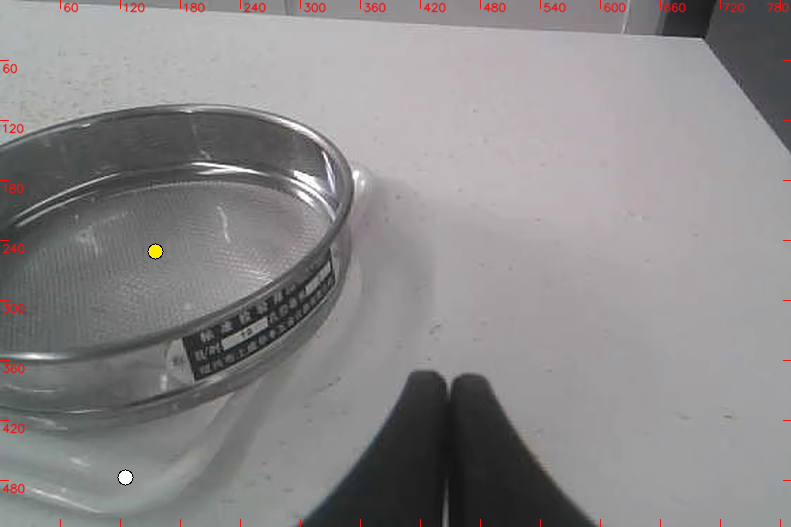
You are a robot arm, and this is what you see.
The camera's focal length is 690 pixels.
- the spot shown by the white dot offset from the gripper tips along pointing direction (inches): 5.0
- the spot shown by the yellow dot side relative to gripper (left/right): left
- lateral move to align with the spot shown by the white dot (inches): left: 5.0
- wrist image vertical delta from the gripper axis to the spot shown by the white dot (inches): down: 4.5
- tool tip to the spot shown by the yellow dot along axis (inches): 10.2
